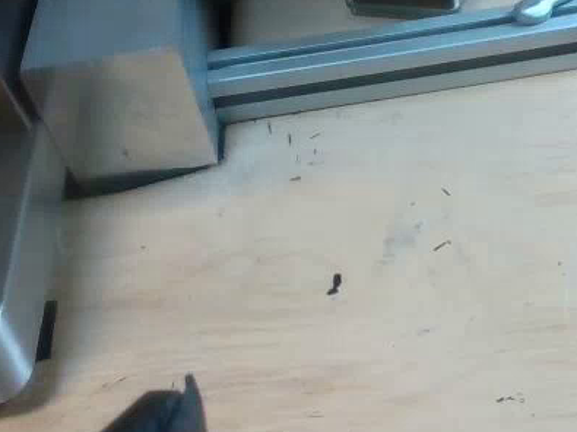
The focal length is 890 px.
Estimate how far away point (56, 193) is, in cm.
45.9
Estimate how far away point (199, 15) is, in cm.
50.0
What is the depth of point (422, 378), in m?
0.40
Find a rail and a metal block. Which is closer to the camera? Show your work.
Rail: at (417, 45), depth: about 50.1 cm
Metal block: at (117, 53), depth: about 43.7 cm
Compare the depths: 43.7 < 50.1
Closer to the camera: metal block
